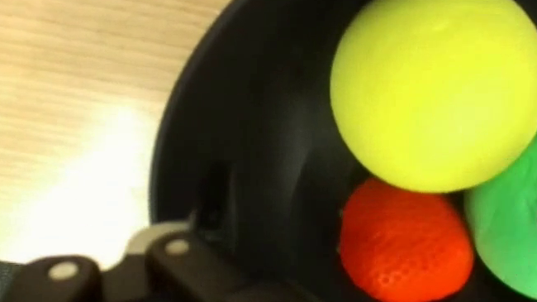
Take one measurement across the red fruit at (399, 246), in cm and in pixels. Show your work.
True size ≈ 4.4 cm
Edges: (340, 231), (473, 265)
Apparent size = √((473 - 340)² + (265 - 231)²) = 137 px
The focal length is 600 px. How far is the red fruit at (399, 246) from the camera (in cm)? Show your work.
Depth = focal length × true size / apparent size = 600 × 4.4 / 137 = 19.3 cm
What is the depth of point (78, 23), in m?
0.19
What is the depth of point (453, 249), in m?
0.19
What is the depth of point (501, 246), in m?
0.18
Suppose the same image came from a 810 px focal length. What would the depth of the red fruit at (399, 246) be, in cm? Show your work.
Depth = focal length × true size / apparent size = 810 × 4.4 / 137 = 26.0 cm
